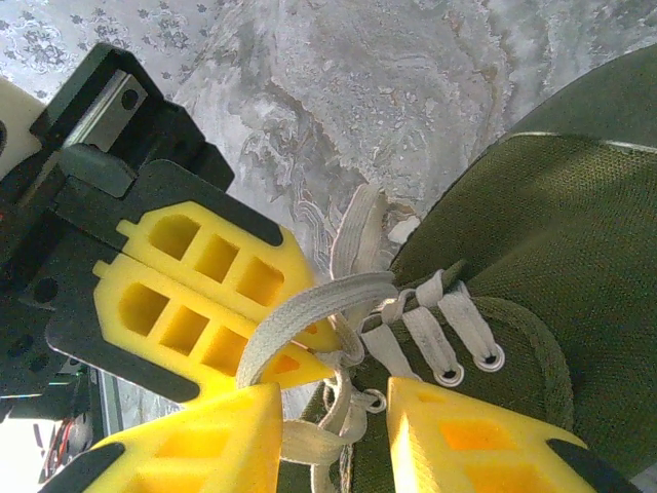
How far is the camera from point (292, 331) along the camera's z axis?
0.090 metres

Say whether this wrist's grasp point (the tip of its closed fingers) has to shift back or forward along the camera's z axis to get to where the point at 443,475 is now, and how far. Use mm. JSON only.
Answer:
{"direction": "back", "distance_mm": 38}

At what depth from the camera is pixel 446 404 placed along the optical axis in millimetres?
76

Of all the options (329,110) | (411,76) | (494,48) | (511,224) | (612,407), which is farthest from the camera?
(329,110)

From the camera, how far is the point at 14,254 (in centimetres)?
9.4

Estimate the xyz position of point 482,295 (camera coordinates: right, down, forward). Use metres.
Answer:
(0.044, 0.014, 0.114)

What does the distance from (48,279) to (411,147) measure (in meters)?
0.181

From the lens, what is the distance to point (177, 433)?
69 millimetres

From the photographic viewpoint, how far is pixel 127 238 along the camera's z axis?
9.7 cm

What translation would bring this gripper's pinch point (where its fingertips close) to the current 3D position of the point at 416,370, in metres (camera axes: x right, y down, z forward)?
(0.023, -0.002, 0.017)

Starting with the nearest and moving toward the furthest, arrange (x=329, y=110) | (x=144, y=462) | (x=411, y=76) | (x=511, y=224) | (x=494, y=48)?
(x=144, y=462) < (x=511, y=224) < (x=494, y=48) < (x=411, y=76) < (x=329, y=110)

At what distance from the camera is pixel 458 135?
203 millimetres

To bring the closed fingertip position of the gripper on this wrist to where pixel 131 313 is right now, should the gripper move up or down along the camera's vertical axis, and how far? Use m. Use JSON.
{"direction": "up", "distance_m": 0.019}

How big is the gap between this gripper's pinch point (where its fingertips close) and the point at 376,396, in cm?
2.0

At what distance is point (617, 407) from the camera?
9.2 cm

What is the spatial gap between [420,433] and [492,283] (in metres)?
0.063

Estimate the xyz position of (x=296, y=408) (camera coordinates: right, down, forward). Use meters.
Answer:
(-0.019, 0.089, 0.220)

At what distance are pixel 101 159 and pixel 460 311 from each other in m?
0.101

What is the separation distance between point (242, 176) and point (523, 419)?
1.053 ft

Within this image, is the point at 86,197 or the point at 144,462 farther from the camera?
the point at 86,197

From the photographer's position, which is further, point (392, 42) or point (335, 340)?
point (392, 42)

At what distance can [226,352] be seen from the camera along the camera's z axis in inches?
4.04

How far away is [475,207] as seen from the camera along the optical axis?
0.144 m

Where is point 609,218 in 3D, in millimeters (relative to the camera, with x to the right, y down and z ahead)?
(76, -8, 108)

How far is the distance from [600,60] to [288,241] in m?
0.155

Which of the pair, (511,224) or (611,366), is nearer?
(611,366)

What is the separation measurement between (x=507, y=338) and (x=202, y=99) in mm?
494
